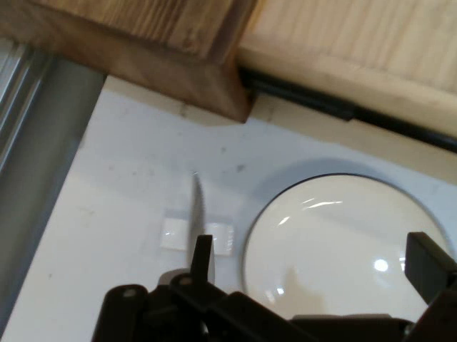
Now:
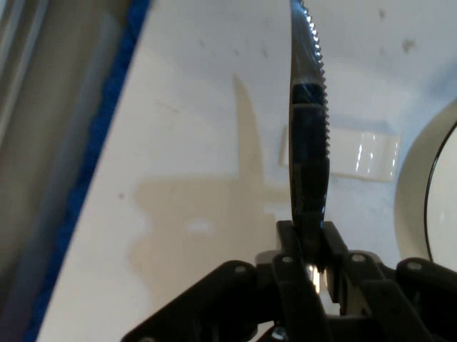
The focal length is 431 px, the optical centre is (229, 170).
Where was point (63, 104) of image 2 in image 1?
[23, 211]
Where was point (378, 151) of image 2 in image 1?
[218, 236]
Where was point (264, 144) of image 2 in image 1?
[150, 234]
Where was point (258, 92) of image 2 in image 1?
[147, 199]
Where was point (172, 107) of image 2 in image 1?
[89, 211]
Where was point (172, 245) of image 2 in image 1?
[84, 311]
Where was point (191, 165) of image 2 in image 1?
[100, 251]
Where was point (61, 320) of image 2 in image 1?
out of view
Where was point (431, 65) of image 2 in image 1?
[254, 180]
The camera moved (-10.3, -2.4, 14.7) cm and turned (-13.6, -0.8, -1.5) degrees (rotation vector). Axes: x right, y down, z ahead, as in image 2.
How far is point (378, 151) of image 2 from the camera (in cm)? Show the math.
Same point in image 1: (218, 236)
Lens distortion: small
Corrected for the turn = (218, 236) rotated by (13.6, 0.8, 1.5) degrees = (224, 133)
Parallax in x = 224 − 378 = -154 px
Pixels from centre = 224 − 229 = -5 px
Depth = (focal length × move right − pixels from centre × move ahead) ÷ parallax = (431 × (-10.3) − (-5) × 14.7) ÷ (-154) = (-4439.3 − (-73.5)) ÷ (-154) = -4365.8 ÷ (-154) = 28.3 cm
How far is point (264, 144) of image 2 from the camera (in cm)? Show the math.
Same point in image 1: (150, 234)
Lens distortion: small
Corrected for the turn = (150, 234) rotated by (13.6, 0.8, 1.5) degrees = (156, 129)
Parallax in x = 156 − 264 = -108 px
Pixels from centre = 156 − 229 = -73 px
Depth = (focal length × move right − pixels from centre × move ahead) ÷ parallax = (431 × (-10.3) − (-73) × 14.7) ÷ (-108) = (-4439.3 − (-1073.1)) ÷ (-108) = -3366.2 ÷ (-108) = 31.2 cm
